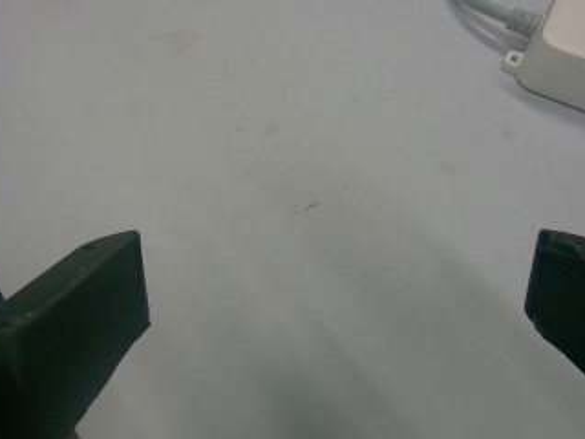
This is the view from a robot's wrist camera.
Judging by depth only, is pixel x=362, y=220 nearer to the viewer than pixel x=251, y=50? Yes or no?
Yes

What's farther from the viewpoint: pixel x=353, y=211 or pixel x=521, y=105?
pixel x=521, y=105

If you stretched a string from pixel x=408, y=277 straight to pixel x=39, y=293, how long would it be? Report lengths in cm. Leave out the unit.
13.4

